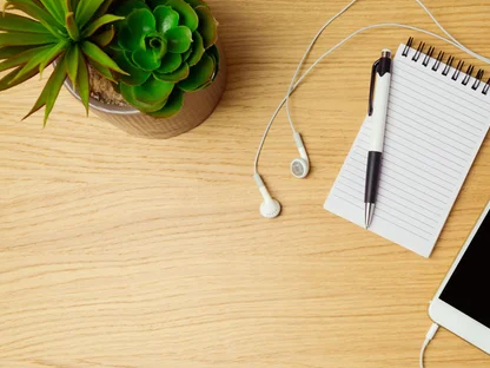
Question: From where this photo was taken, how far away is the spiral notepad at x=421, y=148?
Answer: Approximately 24.4 inches.

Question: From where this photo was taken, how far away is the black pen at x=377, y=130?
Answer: Approximately 24.2 inches.

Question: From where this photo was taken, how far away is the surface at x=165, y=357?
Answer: Approximately 24.4 inches.

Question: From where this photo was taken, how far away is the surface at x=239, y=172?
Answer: Approximately 24.6 inches.

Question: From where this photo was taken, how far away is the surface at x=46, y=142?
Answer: Approximately 24.8 inches.

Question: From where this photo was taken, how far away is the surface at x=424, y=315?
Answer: Approximately 24.2 inches.

